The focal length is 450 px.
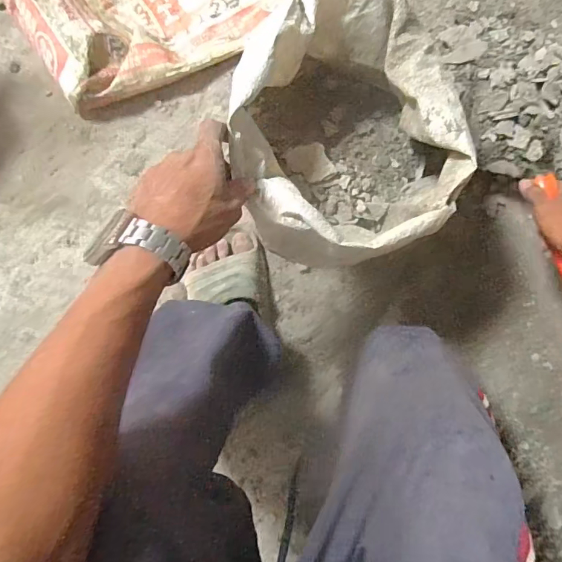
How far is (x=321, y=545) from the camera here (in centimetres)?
37.7

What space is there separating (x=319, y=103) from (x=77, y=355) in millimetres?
482

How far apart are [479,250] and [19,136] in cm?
74.8

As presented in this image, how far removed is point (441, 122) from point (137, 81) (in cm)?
47.2

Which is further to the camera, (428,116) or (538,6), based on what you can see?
(538,6)

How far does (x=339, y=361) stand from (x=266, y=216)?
0.335 meters

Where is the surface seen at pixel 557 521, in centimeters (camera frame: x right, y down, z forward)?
(38.7, 32.9, 63.9)

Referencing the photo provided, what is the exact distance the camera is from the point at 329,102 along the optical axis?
60.8 cm

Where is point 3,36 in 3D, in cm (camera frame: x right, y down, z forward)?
(-45.9, -41.2, 74.5)

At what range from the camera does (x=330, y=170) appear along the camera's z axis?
492mm

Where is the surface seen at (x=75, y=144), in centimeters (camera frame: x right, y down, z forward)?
(-32.5, -22.3, 72.7)

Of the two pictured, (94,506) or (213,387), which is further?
(213,387)

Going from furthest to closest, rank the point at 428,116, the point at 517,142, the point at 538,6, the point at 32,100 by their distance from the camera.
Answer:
1. the point at 32,100
2. the point at 538,6
3. the point at 517,142
4. the point at 428,116

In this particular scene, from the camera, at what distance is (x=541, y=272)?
63.4 centimetres

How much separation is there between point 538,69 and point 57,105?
0.756 m

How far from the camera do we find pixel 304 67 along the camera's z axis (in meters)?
0.570

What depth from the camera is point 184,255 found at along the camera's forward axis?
0.299 metres

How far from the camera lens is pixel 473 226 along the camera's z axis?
63.5cm

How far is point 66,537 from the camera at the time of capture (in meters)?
0.235

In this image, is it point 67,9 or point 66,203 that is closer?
point 67,9

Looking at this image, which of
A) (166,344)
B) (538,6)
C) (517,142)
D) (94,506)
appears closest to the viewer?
(94,506)

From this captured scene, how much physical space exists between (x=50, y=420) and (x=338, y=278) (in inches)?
18.98

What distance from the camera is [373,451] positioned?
16.27 inches
